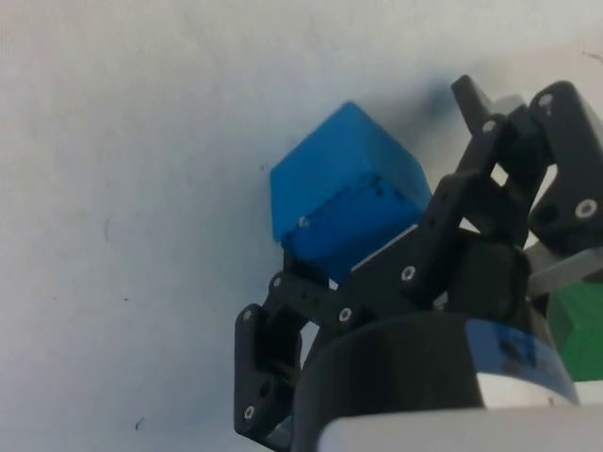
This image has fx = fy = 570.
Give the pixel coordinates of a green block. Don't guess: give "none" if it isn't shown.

(579, 320)

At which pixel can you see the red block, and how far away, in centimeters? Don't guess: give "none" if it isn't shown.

none

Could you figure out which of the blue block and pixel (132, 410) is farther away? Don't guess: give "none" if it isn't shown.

pixel (132, 410)

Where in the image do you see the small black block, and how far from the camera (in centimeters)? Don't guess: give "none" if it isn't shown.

none

